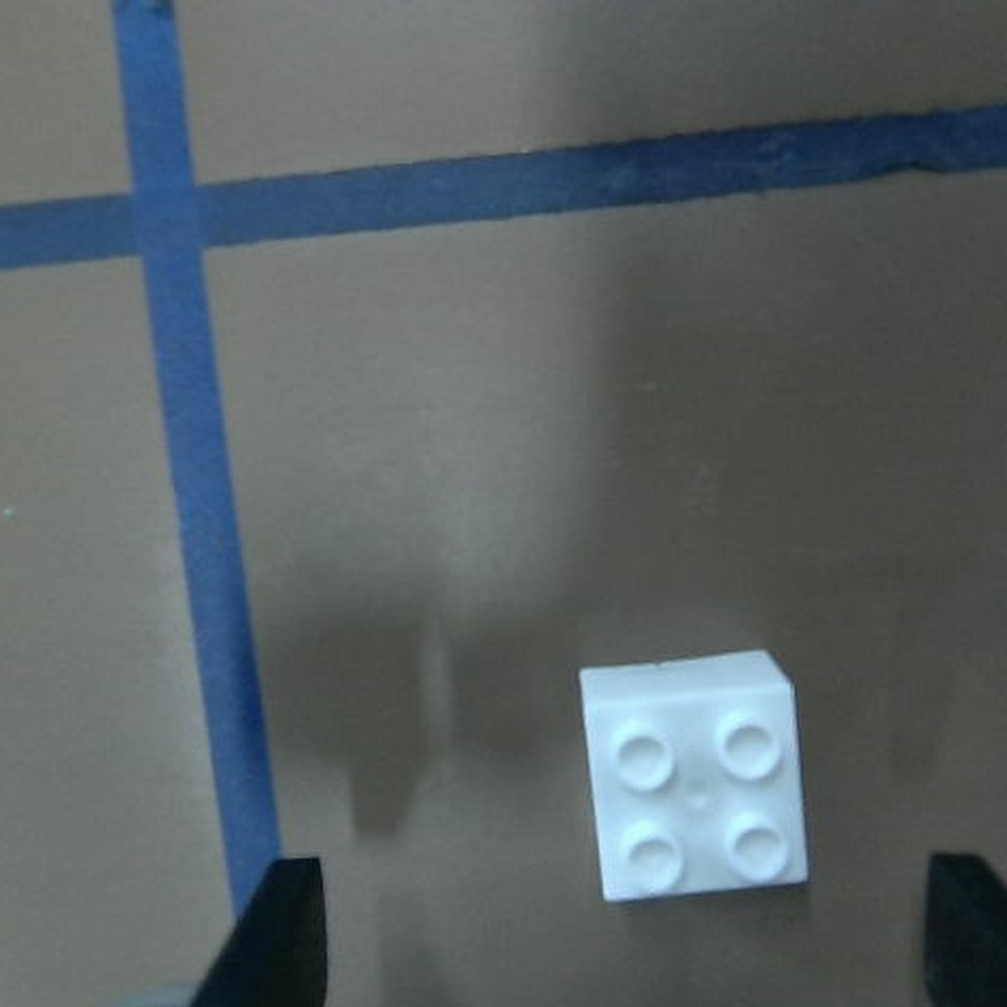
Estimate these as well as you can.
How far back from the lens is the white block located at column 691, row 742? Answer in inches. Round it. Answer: It's 6 inches away.
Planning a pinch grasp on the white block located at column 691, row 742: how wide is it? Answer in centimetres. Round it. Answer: Roughly 3 centimetres.
